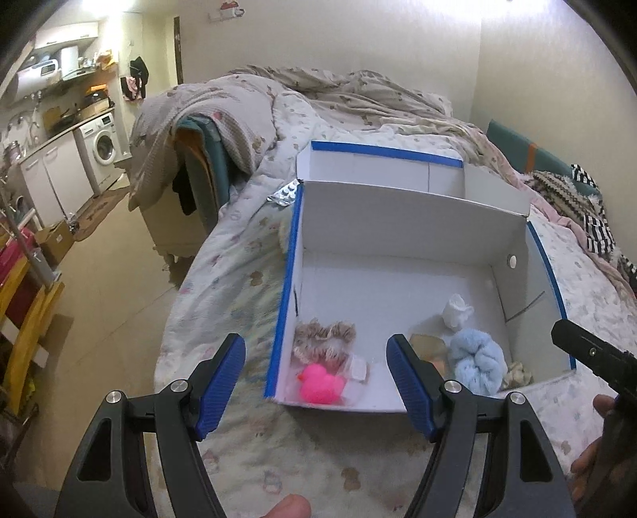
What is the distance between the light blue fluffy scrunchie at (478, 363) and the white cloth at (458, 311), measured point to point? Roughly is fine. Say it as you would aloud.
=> Seven centimetres
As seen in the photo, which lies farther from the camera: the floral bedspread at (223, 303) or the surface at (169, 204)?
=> The surface at (169, 204)
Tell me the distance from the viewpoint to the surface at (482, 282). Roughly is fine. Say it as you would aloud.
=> Thirty-four centimetres
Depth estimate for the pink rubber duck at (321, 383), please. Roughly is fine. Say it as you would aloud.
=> Twenty-three centimetres
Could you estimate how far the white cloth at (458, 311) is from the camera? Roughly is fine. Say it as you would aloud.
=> Twenty-five centimetres
